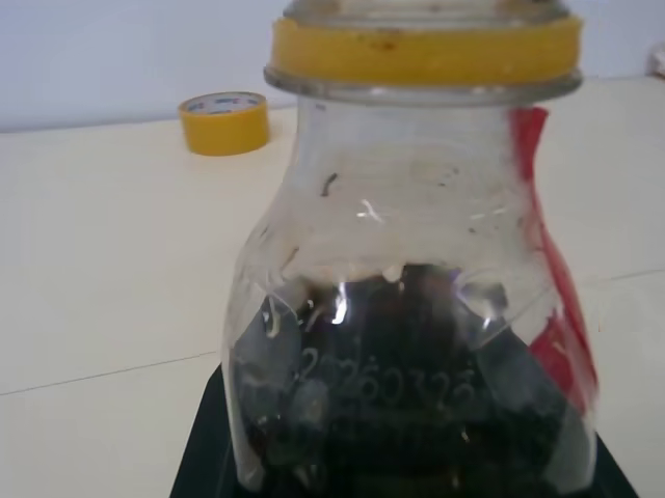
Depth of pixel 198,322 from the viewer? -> 203 mm
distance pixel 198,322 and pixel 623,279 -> 230 mm
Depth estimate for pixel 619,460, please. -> 143 mm
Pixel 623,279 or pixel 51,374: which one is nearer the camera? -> Pixel 51,374
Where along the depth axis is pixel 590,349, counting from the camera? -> 185 mm
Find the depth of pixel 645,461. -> 142 mm
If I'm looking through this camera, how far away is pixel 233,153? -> 387 mm
